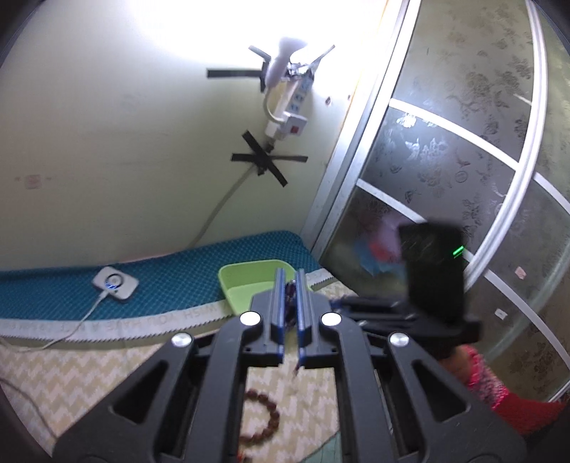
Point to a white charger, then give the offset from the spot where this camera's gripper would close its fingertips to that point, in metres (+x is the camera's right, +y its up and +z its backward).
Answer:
(114, 283), offset (-0.326, -0.068, -0.177)

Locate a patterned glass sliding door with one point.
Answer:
(445, 178)

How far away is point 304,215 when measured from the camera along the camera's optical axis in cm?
71.0

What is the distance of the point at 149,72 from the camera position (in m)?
0.216

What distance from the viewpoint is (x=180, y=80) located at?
26.0 centimetres

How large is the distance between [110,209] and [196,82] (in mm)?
265

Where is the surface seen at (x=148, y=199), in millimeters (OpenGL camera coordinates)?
(-258, 54, -342)

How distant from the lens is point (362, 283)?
0.691 meters

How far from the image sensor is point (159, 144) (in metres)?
0.303

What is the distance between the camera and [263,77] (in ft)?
1.112

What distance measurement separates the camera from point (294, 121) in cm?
38.2

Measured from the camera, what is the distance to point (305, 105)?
455 millimetres

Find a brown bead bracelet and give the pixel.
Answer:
(265, 415)

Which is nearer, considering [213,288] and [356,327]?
[356,327]

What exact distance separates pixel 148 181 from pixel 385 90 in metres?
0.647

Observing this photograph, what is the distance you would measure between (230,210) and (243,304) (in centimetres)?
21.7

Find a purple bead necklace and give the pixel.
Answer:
(289, 302)

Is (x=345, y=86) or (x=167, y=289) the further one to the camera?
(x=345, y=86)

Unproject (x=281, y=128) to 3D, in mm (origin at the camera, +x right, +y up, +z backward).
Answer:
(-12, 191, -387)

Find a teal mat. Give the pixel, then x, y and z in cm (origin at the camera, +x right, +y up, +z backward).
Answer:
[160,281], at (-25.7, -10.7, -37.9)

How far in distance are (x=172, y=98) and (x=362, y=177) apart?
543 mm

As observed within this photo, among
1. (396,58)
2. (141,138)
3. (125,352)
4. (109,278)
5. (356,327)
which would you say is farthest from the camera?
(396,58)
